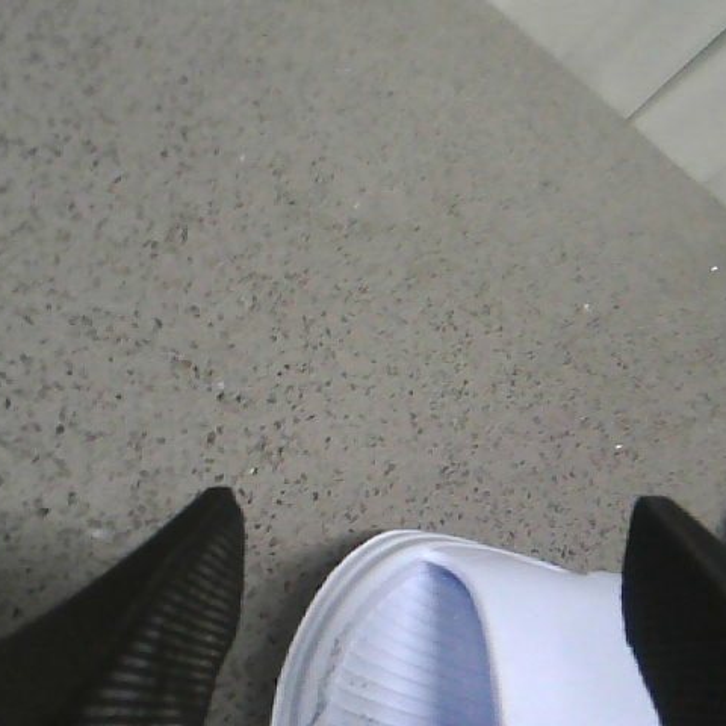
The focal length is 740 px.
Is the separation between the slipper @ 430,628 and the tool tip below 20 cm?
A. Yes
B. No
A.
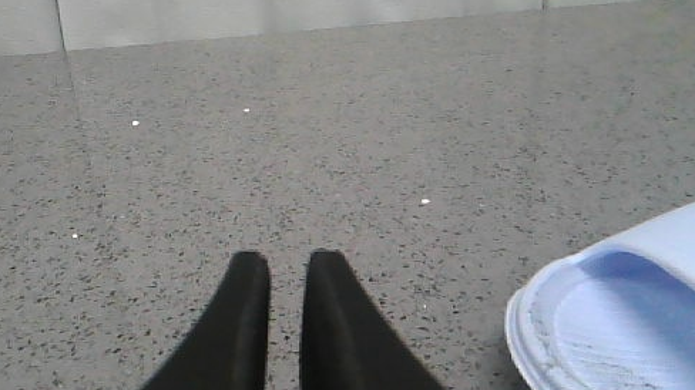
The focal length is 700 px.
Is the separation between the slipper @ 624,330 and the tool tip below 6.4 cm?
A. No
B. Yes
A.
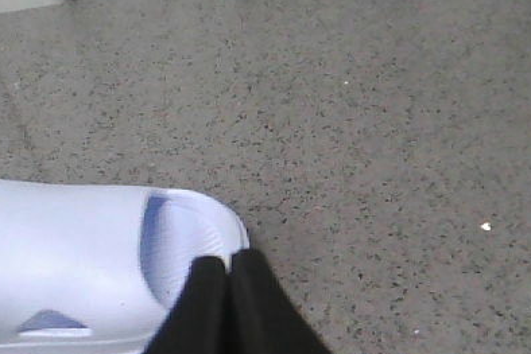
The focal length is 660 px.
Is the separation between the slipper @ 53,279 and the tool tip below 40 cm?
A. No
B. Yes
B.
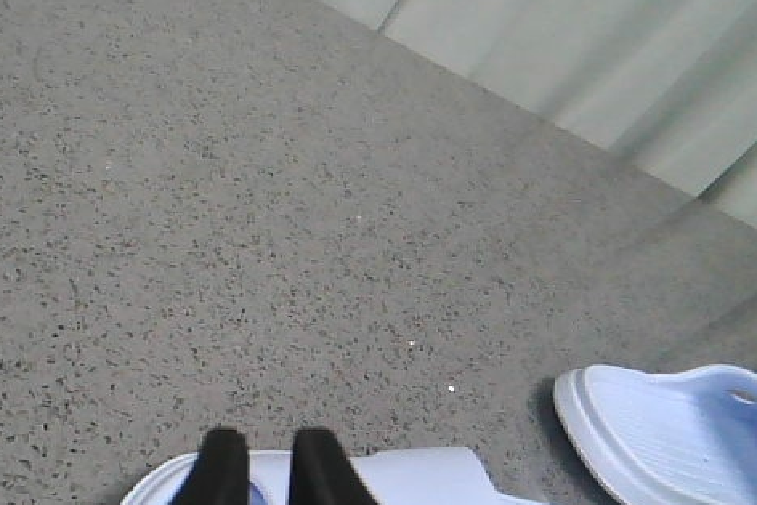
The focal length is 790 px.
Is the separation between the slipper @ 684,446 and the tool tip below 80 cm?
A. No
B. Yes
B.
